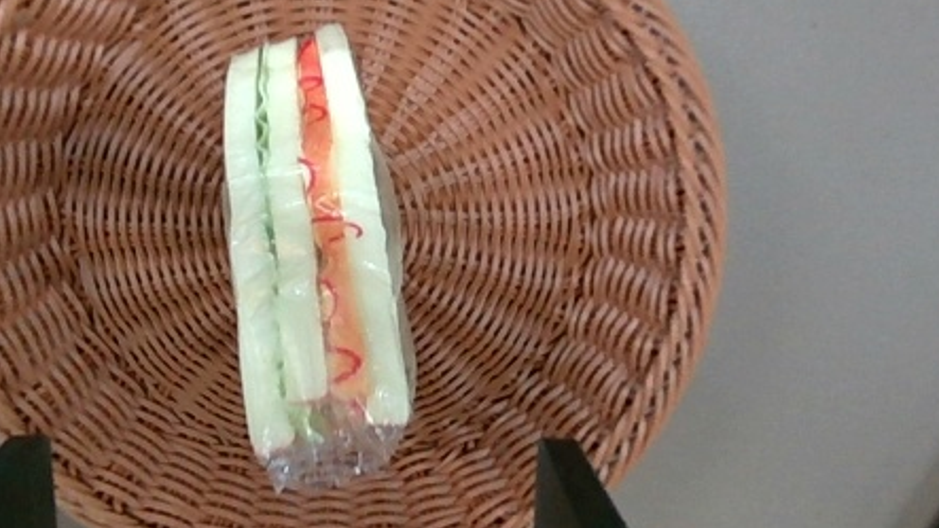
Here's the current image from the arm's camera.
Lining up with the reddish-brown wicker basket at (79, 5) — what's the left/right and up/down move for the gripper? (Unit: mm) Left 92 millimetres / up 95 millimetres.
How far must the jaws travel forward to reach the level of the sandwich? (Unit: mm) 88 millimetres.
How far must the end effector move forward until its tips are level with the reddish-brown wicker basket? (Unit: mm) 159 millimetres.
